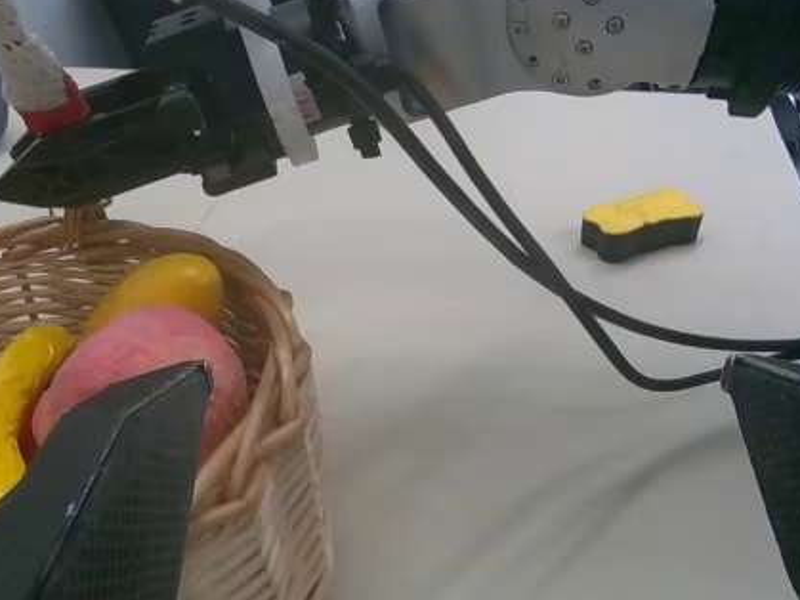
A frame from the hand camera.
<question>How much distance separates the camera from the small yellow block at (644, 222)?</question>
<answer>Estimated at 42.7 cm.</answer>
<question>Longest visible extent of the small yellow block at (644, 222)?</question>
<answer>It measures roughly 7.2 cm.</answer>
